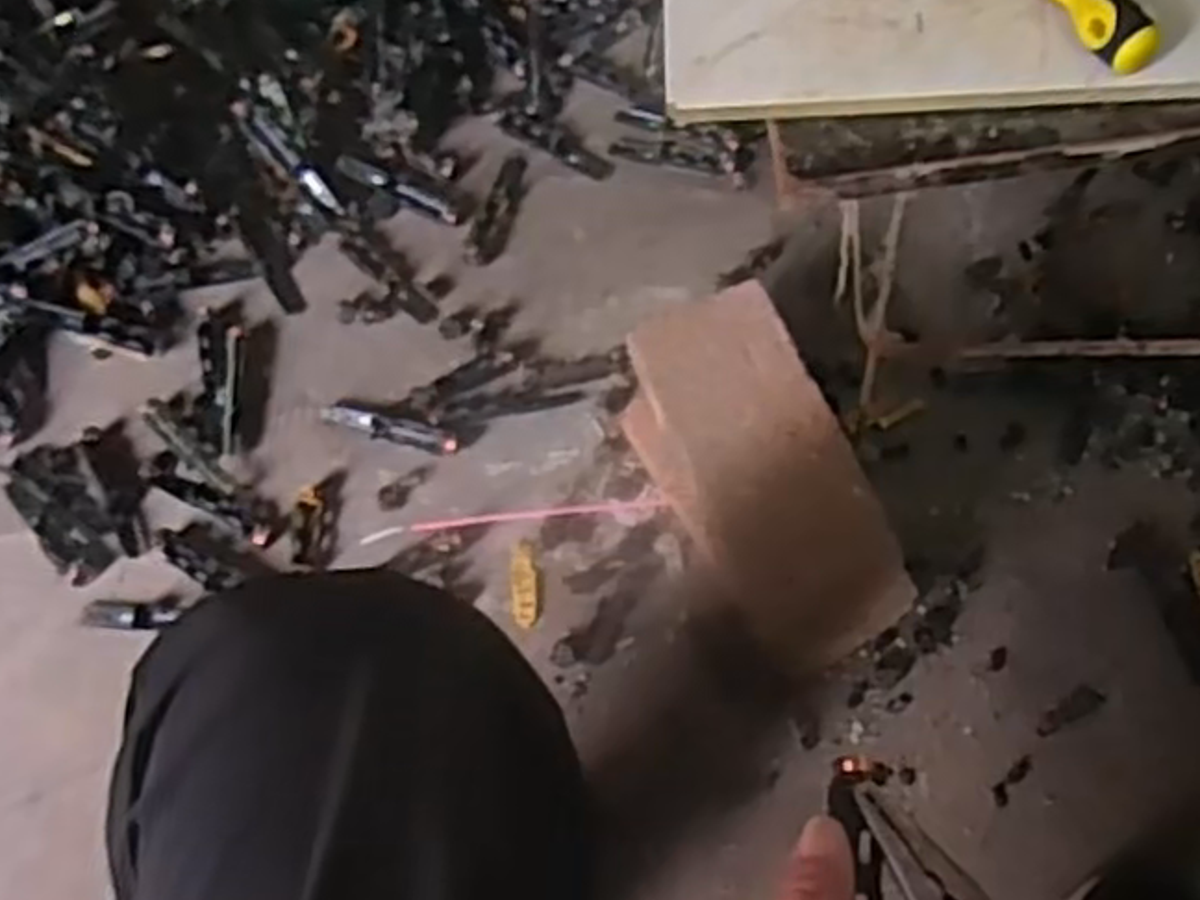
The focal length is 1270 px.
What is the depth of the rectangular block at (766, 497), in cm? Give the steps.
Endpoints: (666, 311), (852, 653)
Actual span ≈ 25.9 cm
Span in the image = √((852 - 666)² + (653 - 311)²) = 389 px
Distance = focal length · actual span / span in the image = 1270 · 25.9 / 389 = 84.6 cm
